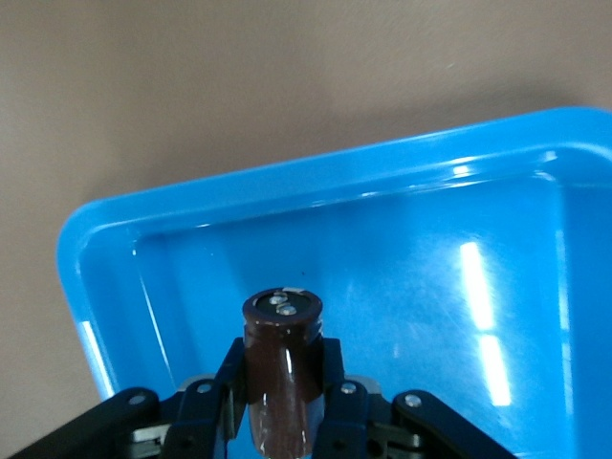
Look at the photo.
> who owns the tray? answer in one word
unknown
> the depth at point (151, 203)? Answer in millimetres.
Around 164 mm.
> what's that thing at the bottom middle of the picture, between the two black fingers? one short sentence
it's a shiny brown cylinder with two metal terminals on top, which looks like a capacitor.
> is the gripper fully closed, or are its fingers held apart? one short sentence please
the fingers are held apart, with an object between them.
